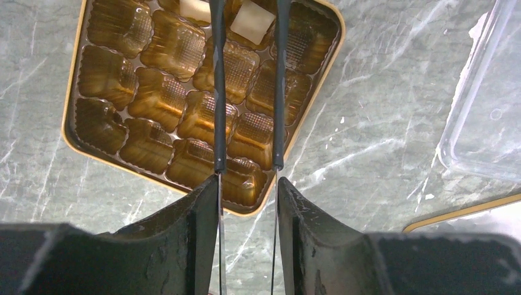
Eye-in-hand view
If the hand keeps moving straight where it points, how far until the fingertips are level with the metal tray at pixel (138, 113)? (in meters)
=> About 0.079 meters.
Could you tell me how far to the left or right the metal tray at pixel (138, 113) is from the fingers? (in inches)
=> 3.7 inches left.
